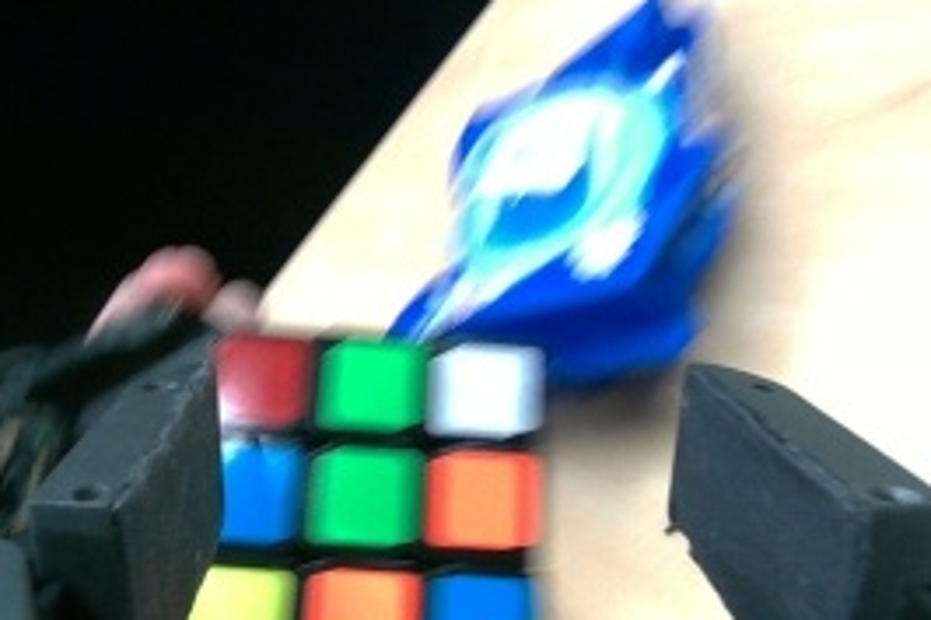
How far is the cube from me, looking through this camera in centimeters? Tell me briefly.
15.4 centimetres.
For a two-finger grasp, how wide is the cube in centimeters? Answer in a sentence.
It's about 2.3 centimetres across.
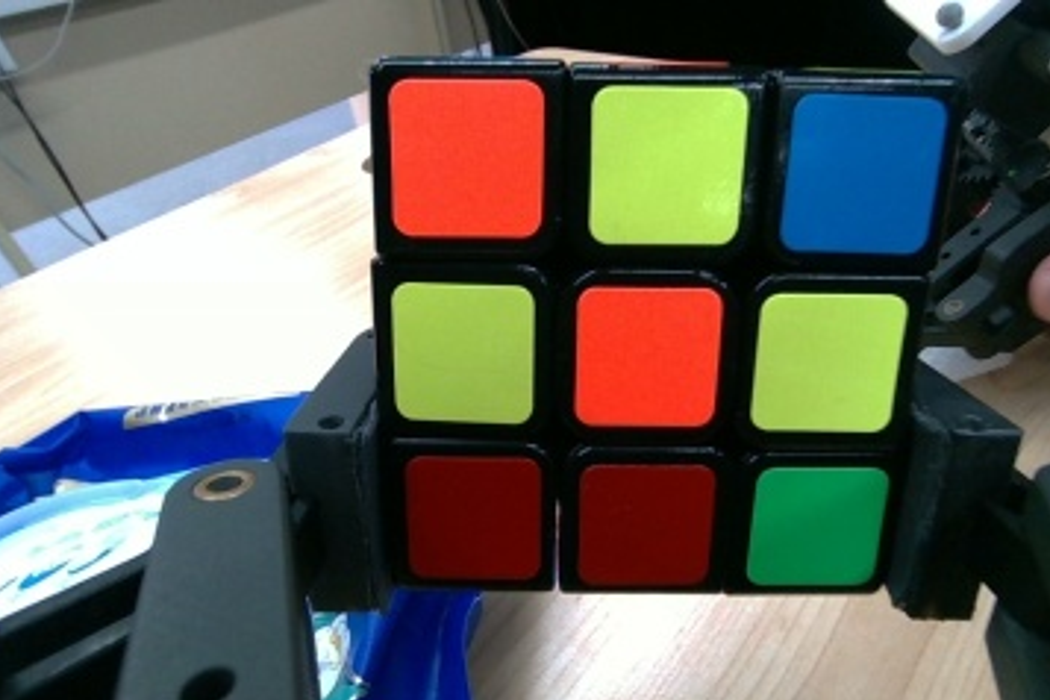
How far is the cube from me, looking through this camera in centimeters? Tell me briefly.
7.2 centimetres.
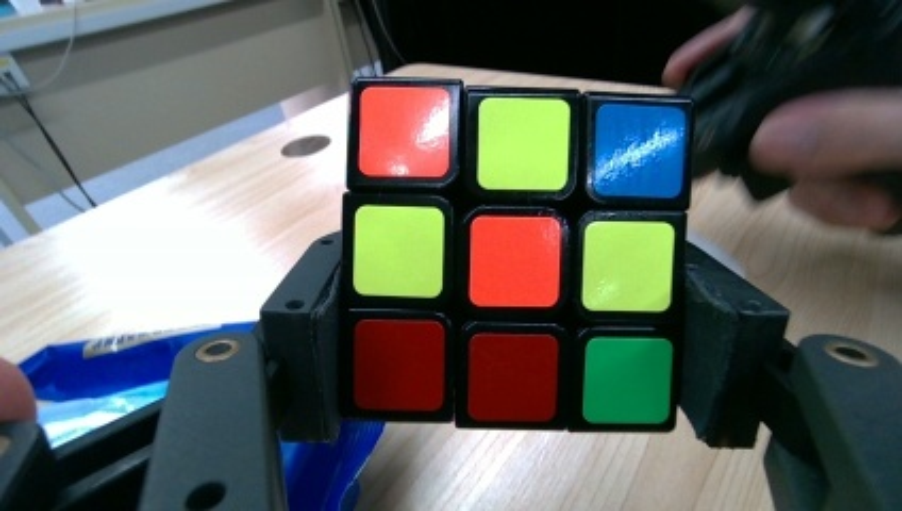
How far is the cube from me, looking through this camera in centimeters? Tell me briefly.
7.9 centimetres.
